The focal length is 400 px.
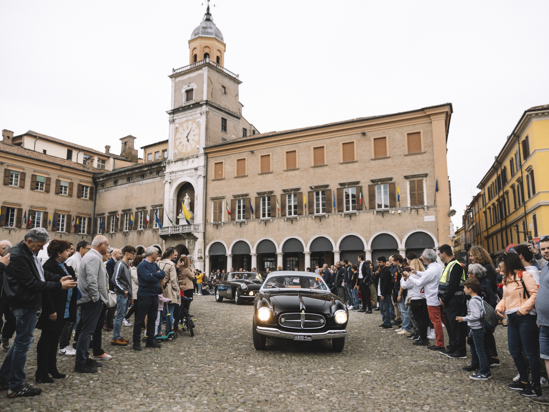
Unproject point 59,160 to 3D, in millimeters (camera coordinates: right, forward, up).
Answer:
(-23066, 43159, 4857)

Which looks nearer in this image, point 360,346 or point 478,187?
point 360,346

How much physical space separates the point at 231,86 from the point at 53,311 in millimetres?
37111

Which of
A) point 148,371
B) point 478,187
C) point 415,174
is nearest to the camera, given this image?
point 148,371

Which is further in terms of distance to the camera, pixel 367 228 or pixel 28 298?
pixel 367 228

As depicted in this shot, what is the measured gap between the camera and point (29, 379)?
5575 millimetres

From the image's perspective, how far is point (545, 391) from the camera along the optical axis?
532cm

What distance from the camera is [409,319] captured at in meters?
9.32

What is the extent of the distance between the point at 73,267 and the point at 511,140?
37.0m

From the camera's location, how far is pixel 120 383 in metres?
5.52

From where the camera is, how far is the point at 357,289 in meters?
16.8

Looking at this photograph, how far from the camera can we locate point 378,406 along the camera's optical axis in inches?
190

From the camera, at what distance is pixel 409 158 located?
2740 cm

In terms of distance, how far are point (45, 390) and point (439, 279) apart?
6766mm

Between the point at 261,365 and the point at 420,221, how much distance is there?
2184 centimetres

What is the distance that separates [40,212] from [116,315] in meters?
36.4

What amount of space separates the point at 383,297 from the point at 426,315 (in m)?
2.02

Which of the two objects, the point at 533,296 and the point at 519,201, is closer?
the point at 533,296

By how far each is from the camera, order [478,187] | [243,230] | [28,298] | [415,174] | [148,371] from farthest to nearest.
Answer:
[478,187] > [243,230] > [415,174] > [148,371] > [28,298]

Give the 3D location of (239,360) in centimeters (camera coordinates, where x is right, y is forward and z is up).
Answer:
(-60, 698, -268)

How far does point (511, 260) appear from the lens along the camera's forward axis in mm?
5500

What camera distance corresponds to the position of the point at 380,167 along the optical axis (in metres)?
28.1

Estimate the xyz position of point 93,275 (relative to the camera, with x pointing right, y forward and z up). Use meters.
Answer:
(-2.72, 6.04, -1.04)
